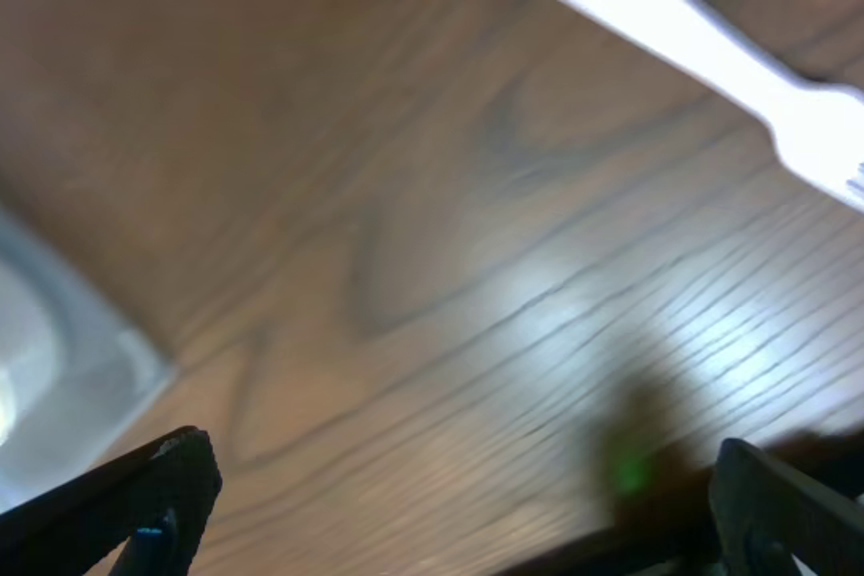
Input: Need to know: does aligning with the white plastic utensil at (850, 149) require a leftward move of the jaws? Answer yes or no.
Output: no
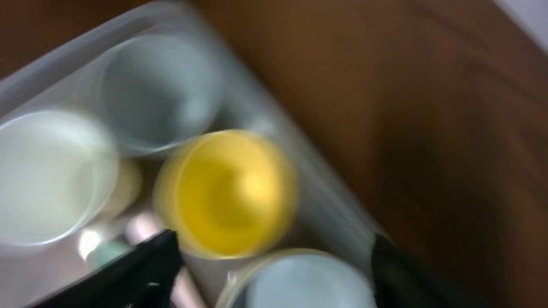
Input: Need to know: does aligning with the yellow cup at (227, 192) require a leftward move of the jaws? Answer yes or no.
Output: yes
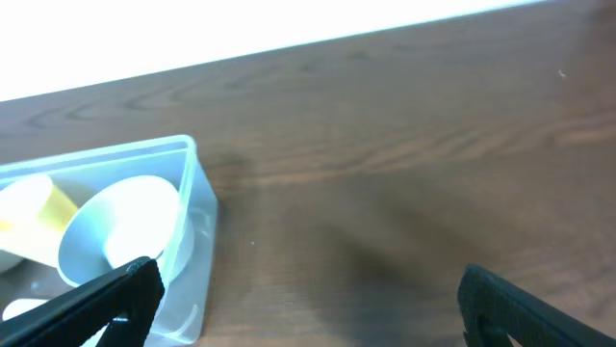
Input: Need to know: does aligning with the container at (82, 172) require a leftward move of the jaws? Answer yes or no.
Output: yes
